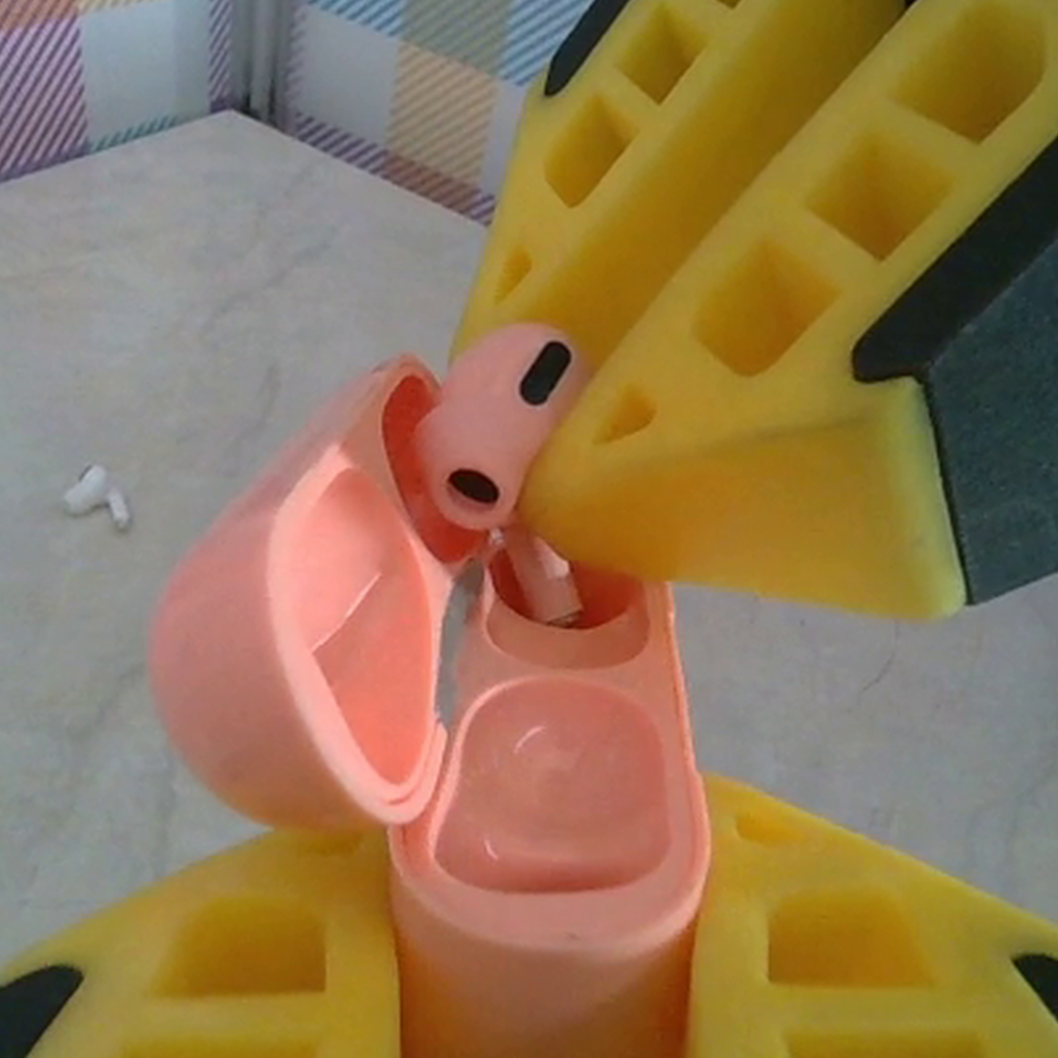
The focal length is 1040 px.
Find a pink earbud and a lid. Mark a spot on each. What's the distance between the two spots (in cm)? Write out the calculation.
Pink earbud: at (522, 377), depth ≈ 9.6 cm
Lid: at (346, 751), depth ≈ 5.8 cm
Difference in the image plane ≈ 2.6 cm
Depth difference = 9.6 - 5.8 = 3.8 cm
Distance = sqrt(difference in the image plane^2 + depth difference^2) = sqrt(2.6^2 + 3.8^2) = 4.6 cm
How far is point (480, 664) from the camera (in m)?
0.084
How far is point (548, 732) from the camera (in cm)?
7.8
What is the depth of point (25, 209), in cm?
63.0
